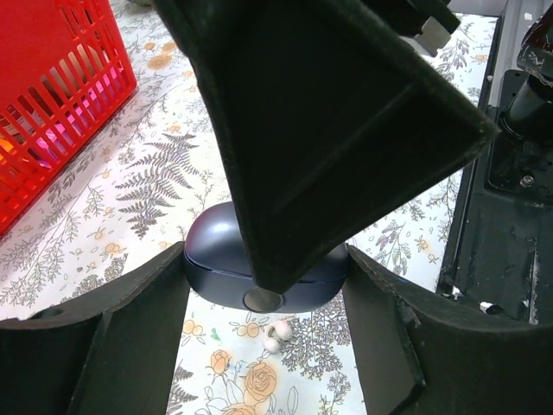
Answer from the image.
[request] How far away does the bluish charging case at <216, 259> sit from the point where this was shot?
(A) 165 millimeters
(B) 117 millimeters
(C) 234 millimeters
[reply] (B)
[request] Which one's nearer, the spot at <462, 221> or the spot at <64, 211>?
(A) the spot at <64, 211>
(B) the spot at <462, 221>
[reply] (B)
[request] how far away is the spot at <497, 224> from the camera in this shot
(A) 173 millimeters
(B) 335 millimeters
(C) 47 millimeters
(D) 90 millimeters
[reply] (B)
[request] Give the depth of the spot at <414, 225> relative to the camera.
(A) 584 millimeters
(B) 995 millimeters
(C) 343 millimeters
[reply] (C)
[request] Could you estimate how far the spot at <375, 264> is from the camera?
(A) 54 millimeters
(B) 118 millimeters
[reply] (B)
[request] Find out if the spot at <276, 252> is farther than 60 millimeters from the camera
(A) Yes
(B) No
[reply] (A)
[request] Straight-line distance, the bluish charging case at <216, 259> to the spot at <414, 225>?
(A) 56 millimeters
(B) 164 millimeters
(C) 96 millimeters
(D) 280 millimeters
[reply] (D)
[request] How far away does the spot at <225, 353> sit from the point where this was shot?
(A) 511 millimeters
(B) 299 millimeters
[reply] (B)
